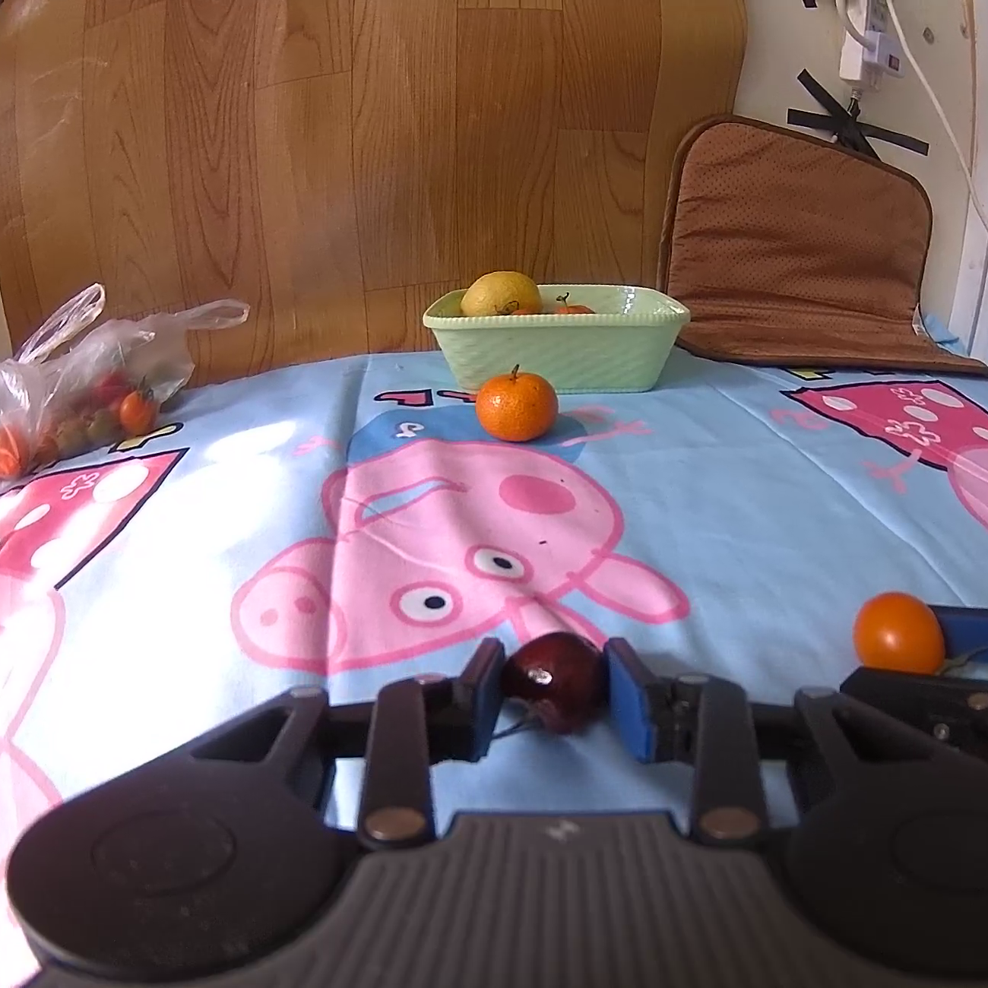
Between the brown cushion and the pale green basket, the one that comes first in depth is the pale green basket.
Side to side, the width of the tangerine at column 516, row 406 is about 4 centimeters.
